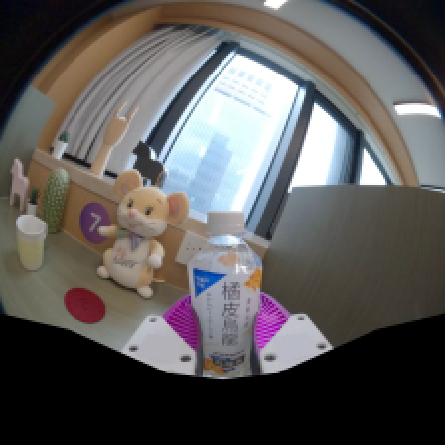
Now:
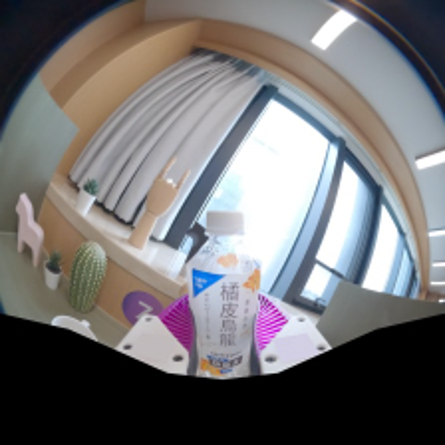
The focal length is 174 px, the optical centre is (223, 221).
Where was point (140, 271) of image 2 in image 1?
[91, 184]
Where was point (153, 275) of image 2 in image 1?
[100, 184]
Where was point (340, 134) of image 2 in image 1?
[309, 78]
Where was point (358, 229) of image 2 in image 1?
[337, 169]
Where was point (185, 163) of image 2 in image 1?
[143, 110]
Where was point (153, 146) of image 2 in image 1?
[116, 102]
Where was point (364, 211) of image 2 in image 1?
[342, 153]
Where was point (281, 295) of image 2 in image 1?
[254, 228]
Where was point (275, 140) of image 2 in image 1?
[237, 85]
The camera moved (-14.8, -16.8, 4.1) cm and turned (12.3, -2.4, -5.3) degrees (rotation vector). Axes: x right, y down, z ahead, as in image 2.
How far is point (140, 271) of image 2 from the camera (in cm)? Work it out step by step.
Match in image 1: (91, 184)
Lens distortion: too large to triangulate
Depth by eye ~ 35.7 cm
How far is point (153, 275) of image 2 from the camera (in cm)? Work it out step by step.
Match in image 1: (100, 184)
Lens distortion: too large to triangulate
Depth by eye ~ 36.1 cm
